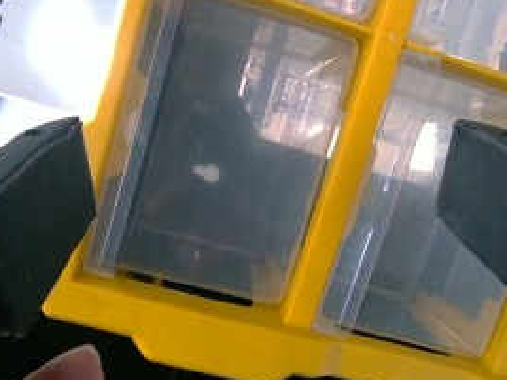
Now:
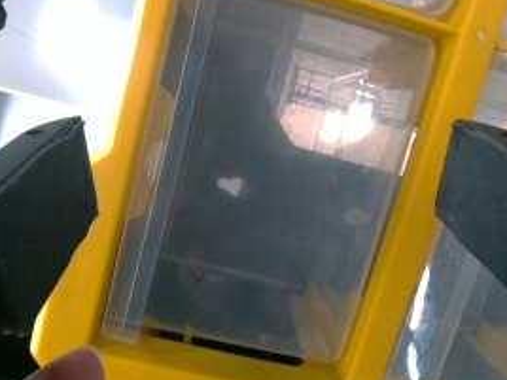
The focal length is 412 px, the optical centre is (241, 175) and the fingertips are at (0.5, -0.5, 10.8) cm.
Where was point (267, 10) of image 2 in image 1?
[223, 12]
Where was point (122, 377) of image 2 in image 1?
[97, 303]
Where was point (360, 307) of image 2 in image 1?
[298, 257]
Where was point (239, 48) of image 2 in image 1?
[200, 43]
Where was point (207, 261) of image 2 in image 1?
[179, 231]
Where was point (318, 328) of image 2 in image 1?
[269, 281]
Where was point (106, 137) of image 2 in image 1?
[91, 109]
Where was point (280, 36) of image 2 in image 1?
[234, 35]
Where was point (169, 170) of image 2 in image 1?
[142, 137]
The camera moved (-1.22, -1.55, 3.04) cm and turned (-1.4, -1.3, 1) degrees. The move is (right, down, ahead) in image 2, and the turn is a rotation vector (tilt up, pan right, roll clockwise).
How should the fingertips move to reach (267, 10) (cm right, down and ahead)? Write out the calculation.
Same point in image 1: (223, 12)
Lens distortion: small
Without the rotation = (223, 12) rotated by (1.4, 1.3, -1) degrees = (229, 1)
Parallax in x = 229 − 267 = -38 px
Pixels from centre = 229 − 241 = -12 px
Depth = (focal length × move right − pixels from centre × move ahead) / parallax = (412 × (-1.22) − (-12) × 3.04) / (-38) = (-502.64 − (-36.48)) / (-38) = -466.16 / (-38) = 12.3 cm
Right of the camera = (x − centre x) × depth / focal length = (267 − 241) × 12.3 / 412 = 0.8 cm
Down from the camera = (y − centre y) × depth / focal length = (10 − 175) × 12.3 / 412 = -4.9 cm
From the fingertips = (right, down, depth) − fingertips = (0.8, -4.9, 12.3) − (0.5, -0.5, 10.8) = (0.3, -4.4, 1.5) cm
If I closed now, would that point be between the fingertips? no
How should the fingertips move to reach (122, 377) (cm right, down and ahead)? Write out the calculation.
Same point in image 1: (97, 303)
Lens distortion: small
Without the rotation = (97, 303) rotated by (1.4, 1.3, -1) degrees = (111, 293)
Parallax in y = 293 − 377 = -84 px
Pixels from centre = 293 − 175 = 118 px
Depth = (focal length × move down − pixels from centre × move ahead) / parallax = (412 × (-1.55) − 118 × 3.04) / (-84) = (-638.6 − 358.72) / (-84) = -997.32 / (-84) = 11.9 cm
Right of the camera = (x − centre x) × depth / focal length = (122 − 241) × 11.9 / 412 = -3.4 cm
Down from the camera = (y − centre y) × depth / focal length = (377 − 175) × 11.9 / 412 = 5.8 cm
From the fingertips = (right, down, depth) − fingertips = (-3.4, 5.8, 11.9) − (0.5, -0.5, 10.8) = (-3.9, 6.3, 1.1) cm
If I closed now, would that point be between the fingertips? no
